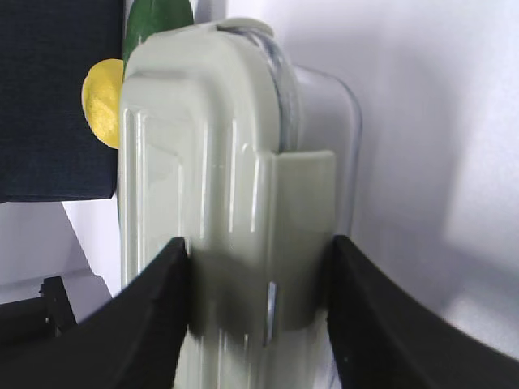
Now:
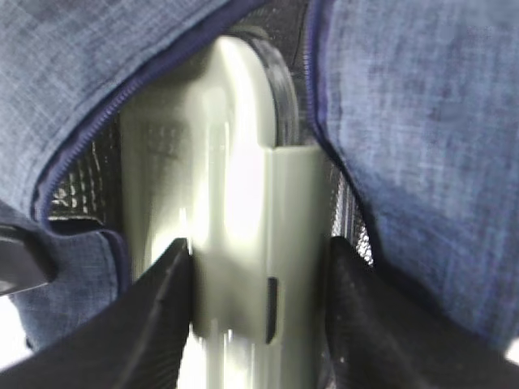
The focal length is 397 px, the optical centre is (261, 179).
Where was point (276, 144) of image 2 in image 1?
moved
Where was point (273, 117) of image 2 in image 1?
moved
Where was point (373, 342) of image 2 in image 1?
on the gripper
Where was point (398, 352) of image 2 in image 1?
on the gripper
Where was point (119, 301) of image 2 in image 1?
on the gripper
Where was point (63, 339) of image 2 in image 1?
on the gripper
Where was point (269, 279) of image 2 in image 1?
moved
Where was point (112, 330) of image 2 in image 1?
on the gripper
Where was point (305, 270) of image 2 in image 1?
moved
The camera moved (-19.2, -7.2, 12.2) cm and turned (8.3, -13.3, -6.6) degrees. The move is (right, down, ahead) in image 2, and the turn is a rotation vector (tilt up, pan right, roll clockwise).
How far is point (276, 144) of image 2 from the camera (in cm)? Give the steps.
Same point in image 1: it moved, so can't triangulate
Depth ≈ 9.1 cm
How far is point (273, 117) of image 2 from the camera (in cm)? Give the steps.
Same point in image 1: it moved, so can't triangulate
Depth ≈ 9.1 cm
